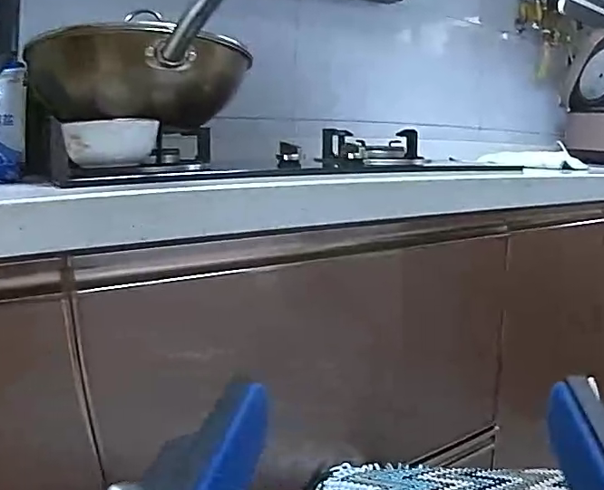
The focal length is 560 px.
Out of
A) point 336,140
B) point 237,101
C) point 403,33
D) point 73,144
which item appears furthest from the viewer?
point 403,33

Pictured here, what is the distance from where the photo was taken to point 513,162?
1.05 m

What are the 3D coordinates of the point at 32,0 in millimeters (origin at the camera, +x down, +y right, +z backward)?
(-436, -518, -872)

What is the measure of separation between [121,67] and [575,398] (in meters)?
0.62

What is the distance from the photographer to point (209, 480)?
8.9 cm

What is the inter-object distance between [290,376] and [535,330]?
444mm

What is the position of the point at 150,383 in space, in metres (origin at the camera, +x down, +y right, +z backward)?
(0.129, -0.147, -0.504)

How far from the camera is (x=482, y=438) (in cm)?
78.4

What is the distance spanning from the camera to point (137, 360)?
1.622 ft

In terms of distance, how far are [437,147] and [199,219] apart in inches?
41.02

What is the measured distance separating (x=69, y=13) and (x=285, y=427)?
32.21 inches

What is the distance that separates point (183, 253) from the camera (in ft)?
1.65

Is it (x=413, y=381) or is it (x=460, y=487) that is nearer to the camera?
(x=460, y=487)

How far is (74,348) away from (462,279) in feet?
1.58

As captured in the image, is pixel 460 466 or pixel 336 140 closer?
pixel 460 466

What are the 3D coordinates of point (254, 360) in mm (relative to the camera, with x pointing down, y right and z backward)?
(116, -51, -560)

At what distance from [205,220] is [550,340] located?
0.63 meters

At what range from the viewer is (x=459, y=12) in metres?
1.39

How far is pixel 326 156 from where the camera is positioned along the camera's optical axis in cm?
92.8

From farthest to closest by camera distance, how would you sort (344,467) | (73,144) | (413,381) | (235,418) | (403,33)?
(403,33) > (413,381) > (344,467) > (73,144) > (235,418)

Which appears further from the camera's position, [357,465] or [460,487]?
[357,465]

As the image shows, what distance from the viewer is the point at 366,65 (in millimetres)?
1265

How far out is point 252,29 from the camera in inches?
43.56
